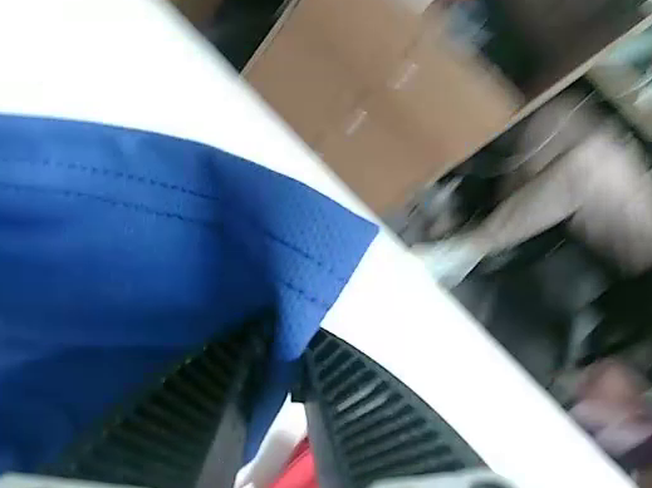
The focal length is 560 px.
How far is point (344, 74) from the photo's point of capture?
1.464 meters

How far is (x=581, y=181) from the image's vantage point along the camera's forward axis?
5.204 ft

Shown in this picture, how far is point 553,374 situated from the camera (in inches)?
79.12

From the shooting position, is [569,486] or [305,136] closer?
[569,486]

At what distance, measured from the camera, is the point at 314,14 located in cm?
141.6

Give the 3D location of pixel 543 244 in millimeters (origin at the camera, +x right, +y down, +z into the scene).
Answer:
(704, 0, 1852)

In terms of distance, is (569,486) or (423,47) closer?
(569,486)

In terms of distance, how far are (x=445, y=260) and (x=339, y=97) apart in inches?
25.08

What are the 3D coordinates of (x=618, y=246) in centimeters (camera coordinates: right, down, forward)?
(84.6, 0.7, 166.1)

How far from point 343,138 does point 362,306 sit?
43.02 inches

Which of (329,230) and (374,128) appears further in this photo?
(374,128)

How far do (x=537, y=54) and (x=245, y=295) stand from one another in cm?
168.4

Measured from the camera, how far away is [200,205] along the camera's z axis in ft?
0.449

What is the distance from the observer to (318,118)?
156.2 centimetres

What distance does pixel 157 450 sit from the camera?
8.8 cm

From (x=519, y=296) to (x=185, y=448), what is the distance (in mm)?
2180

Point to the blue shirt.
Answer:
[65,255]

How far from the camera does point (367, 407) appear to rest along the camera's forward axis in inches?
3.96
